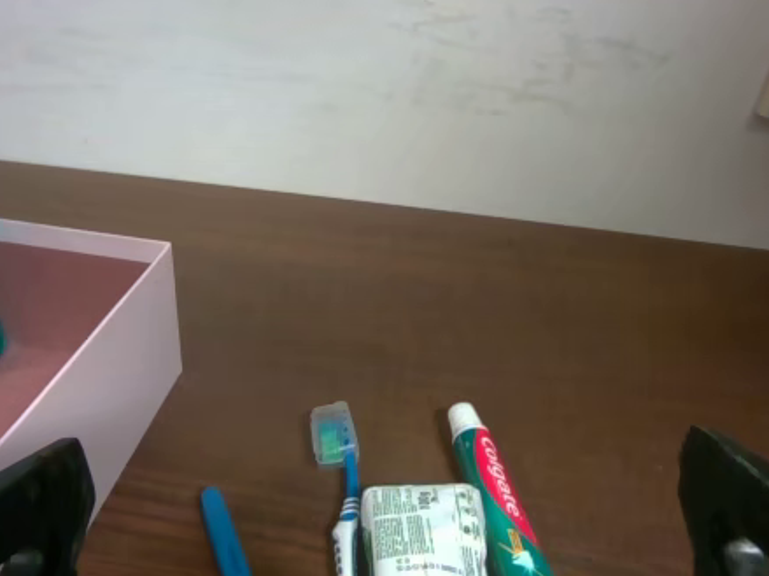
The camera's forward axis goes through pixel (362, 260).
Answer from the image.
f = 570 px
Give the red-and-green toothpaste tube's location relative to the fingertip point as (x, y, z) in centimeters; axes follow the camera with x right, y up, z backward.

(6.5, -7.7, -18.5)

